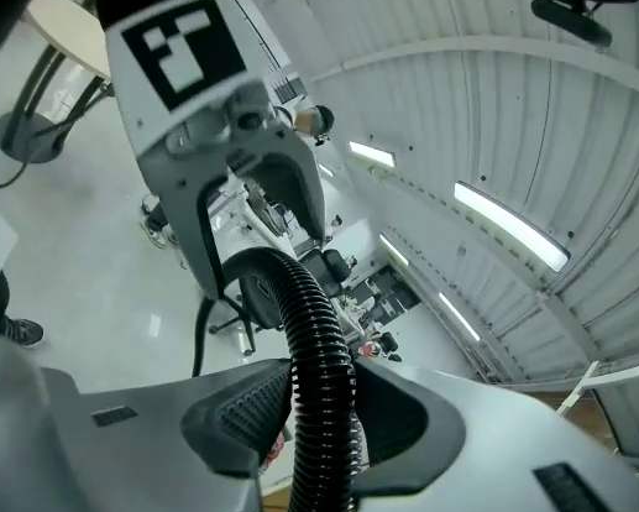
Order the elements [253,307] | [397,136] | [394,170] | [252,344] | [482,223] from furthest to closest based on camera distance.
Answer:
[394,170]
[397,136]
[482,223]
[252,344]
[253,307]

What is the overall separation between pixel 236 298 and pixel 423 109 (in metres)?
3.032

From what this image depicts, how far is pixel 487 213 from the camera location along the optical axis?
136.1cm

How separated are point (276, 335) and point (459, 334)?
471.4 cm

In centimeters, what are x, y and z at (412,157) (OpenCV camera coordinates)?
(140.3, -151.6, 252.5)

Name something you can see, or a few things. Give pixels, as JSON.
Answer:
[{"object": "hose", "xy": [320, 374]}]

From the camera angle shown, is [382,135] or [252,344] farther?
[382,135]

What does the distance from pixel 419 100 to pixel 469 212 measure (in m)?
1.527

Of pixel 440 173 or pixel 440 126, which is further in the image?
pixel 440 173

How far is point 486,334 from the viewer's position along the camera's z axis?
2.741 metres

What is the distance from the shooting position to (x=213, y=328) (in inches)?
51.41

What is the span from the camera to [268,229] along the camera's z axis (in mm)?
1629

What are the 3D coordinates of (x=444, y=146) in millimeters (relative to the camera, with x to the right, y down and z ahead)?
(1488, -1337, 1840)

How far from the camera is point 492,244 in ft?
5.958

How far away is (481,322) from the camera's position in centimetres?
292.1

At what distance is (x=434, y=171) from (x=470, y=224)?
0.882m

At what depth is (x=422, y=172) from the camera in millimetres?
2537

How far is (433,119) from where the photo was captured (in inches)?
67.39
